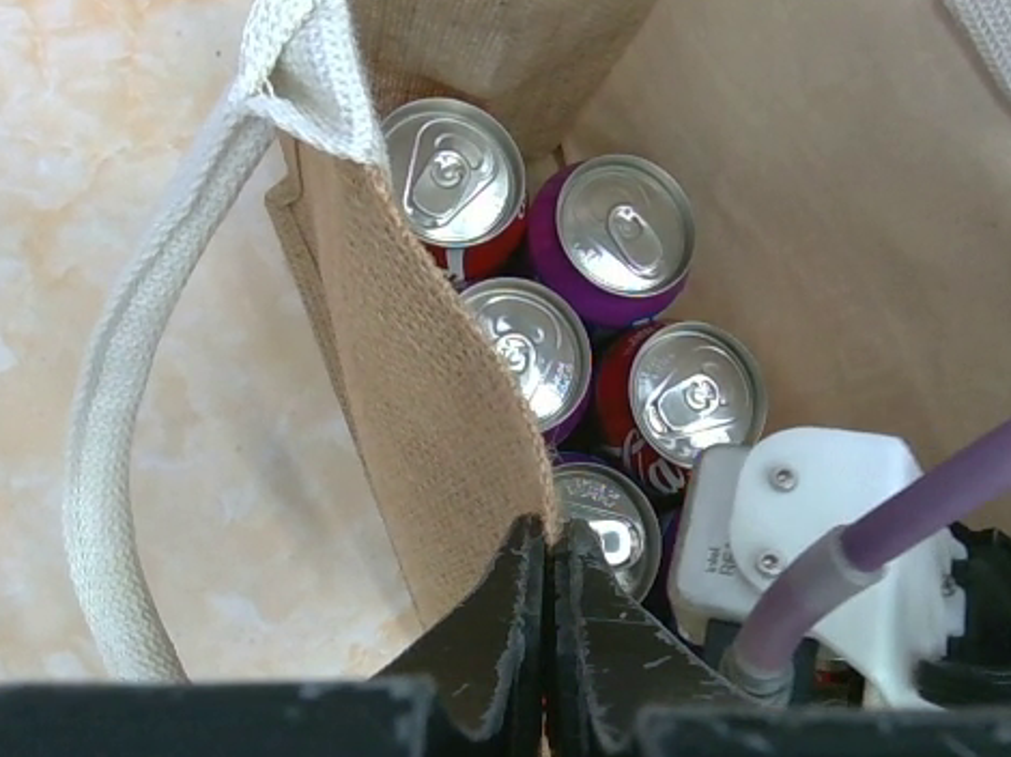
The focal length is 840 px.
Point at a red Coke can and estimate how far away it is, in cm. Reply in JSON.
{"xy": [678, 388], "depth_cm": 29.0}
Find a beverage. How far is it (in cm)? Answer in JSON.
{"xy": [611, 229], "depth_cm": 29.5}
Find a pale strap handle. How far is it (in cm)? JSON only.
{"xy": [302, 78], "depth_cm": 13.0}
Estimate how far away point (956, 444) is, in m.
0.261
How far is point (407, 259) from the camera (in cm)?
13.8
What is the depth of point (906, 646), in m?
0.164
